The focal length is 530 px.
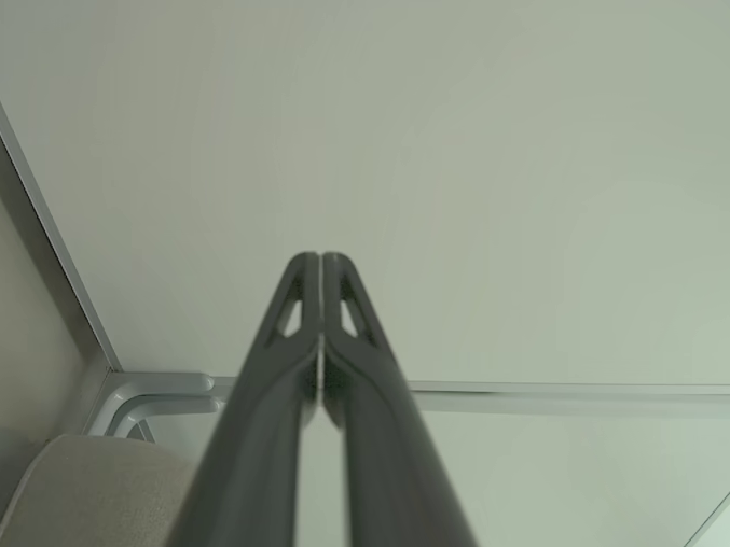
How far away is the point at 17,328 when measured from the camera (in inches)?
28.10

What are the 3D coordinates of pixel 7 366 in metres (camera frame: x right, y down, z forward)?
(-0.502, 0.133, 0.688)

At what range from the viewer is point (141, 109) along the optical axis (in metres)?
0.566

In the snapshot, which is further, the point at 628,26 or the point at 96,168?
the point at 96,168

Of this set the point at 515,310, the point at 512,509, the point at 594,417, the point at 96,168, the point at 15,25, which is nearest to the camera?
the point at 15,25

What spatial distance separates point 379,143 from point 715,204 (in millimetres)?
391

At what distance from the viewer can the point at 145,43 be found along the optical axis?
1.699 feet

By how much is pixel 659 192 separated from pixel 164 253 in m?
0.620

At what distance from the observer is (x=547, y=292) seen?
2.417 ft

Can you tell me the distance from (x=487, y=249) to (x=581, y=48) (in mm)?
260

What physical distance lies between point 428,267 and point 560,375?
0.300 meters

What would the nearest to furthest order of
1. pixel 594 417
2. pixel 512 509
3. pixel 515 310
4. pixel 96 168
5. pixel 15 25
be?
1. pixel 15 25
2. pixel 96 168
3. pixel 515 310
4. pixel 594 417
5. pixel 512 509

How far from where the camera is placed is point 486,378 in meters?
0.863

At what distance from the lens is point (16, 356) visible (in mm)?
711

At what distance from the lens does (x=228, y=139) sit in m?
0.594

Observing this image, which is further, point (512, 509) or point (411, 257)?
point (512, 509)

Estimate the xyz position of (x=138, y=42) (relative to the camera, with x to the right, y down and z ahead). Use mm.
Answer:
(-239, -246, 518)

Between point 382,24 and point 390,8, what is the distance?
0.017 metres

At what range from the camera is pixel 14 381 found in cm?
70.7

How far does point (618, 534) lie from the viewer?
113.6 cm

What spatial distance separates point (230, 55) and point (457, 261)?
38.2 centimetres

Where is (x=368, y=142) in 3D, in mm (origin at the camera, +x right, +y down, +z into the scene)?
(4, -151, 598)

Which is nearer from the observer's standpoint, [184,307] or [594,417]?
[184,307]
